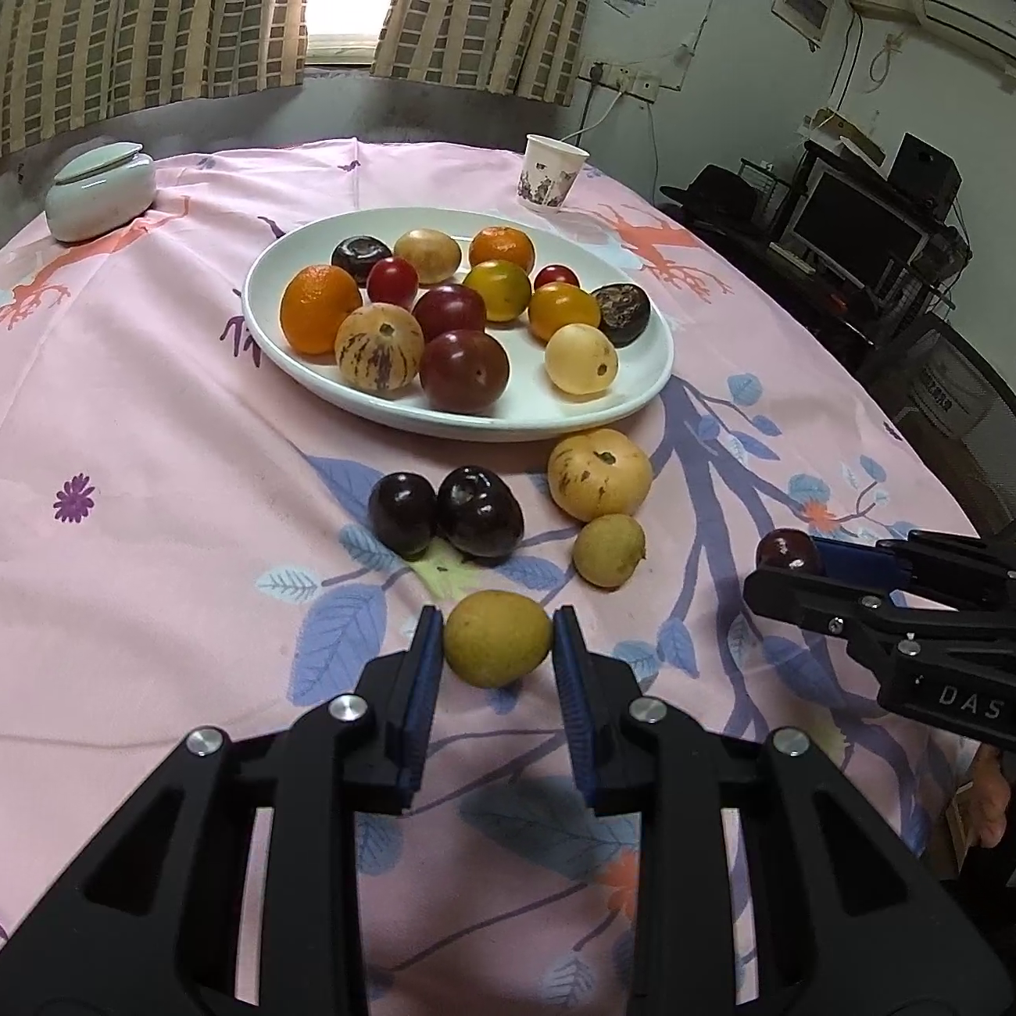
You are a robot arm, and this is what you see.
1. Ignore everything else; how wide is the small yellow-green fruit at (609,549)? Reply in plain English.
Something like 2.6 cm.
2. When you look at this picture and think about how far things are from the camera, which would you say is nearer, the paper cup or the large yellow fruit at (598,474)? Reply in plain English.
The large yellow fruit is closest.
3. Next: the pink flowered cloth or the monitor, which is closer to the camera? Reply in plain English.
The pink flowered cloth is in front.
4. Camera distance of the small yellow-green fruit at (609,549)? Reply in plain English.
The small yellow-green fruit at (609,549) sits about 17.5 cm away.
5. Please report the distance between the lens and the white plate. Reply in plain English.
It's roughly 23.1 cm from the lens.
